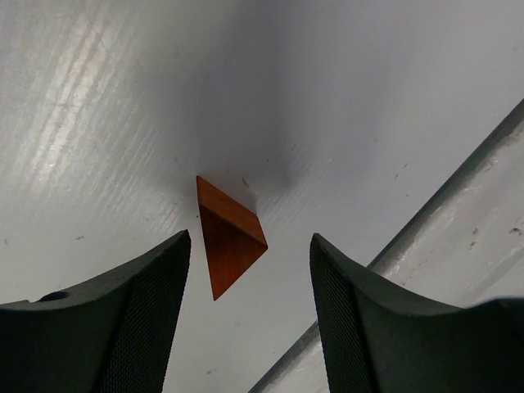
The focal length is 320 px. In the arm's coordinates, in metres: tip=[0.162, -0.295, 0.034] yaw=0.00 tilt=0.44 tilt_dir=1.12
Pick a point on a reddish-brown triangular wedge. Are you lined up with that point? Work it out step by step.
Reddish-brown triangular wedge: at (229, 234)
Going straight down, the gripper lands at: (248, 236)
Offset right in the image ≈ -0.009 m
Offset up in the image ≈ 0.003 m
Image right, in the arm's axes = (cos(yaw), sin(yaw)) = (cos(0.00), sin(0.00)) = (1.000, 0.000)
Image up, in the arm's axes = (-sin(yaw), cos(yaw)) = (0.000, 1.000)
Move = offset right × image right + offset up × image up = -0.009 × (1.000, 0.000) + 0.003 × (0.000, 1.000) = (-0.009, 0.003) m
New position = tip + move = (0.162, -0.295) + (-0.009, 0.003) = (0.153, -0.292) m
Distance to move = √((-0.009)² + 0.003²) = 0.009 m
Lined up (within 0.02 m)? 0.009 < 0.02, so yes
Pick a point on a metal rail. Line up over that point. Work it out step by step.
Metal rail: at (459, 205)
Going straight down, the gripper lands at: (248, 236)
Offset right in the image ≈ 0.138 m
Offset up in the image ≈ -0.011 m, after correcting for the viewing angle (in raw pixels, the point is above the landing spot)
Image right, in the arm's axes = (cos(yaw), sin(yaw)) = (cos(0.00), sin(0.00)) = (1.000, 0.000)
Image up, in the arm's axes = (-sin(yaw), cos(yaw)) = (0.000, 1.000)
Move = offset right × image right + offset up × image up = 0.138 × (1.000, 0.000) + (-0.011) × (0.000, 1.000) = (0.138, -0.011) m
New position = tip + move = (0.162, -0.295) + (0.138, -0.011) = (0.300, -0.306) m
Distance to move = √(0.138² + (-0.011)²) = 0.138 m
Lined up before moving (within 0.02 m)? 0.138 ≥ 0.02, so no
